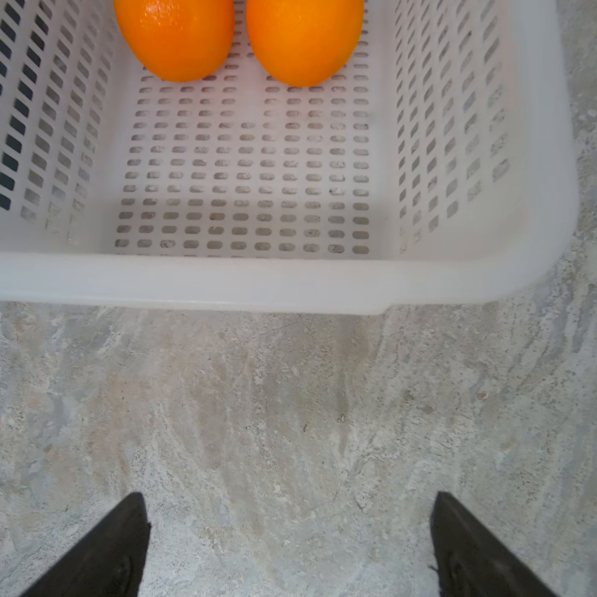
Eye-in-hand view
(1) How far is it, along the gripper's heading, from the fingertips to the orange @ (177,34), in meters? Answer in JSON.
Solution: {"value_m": 0.194}
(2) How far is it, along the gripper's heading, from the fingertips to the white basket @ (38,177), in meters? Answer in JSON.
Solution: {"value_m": 0.140}
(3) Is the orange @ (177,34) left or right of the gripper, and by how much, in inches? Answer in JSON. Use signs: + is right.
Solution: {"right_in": -2.7}
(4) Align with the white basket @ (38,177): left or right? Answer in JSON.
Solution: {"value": "left"}
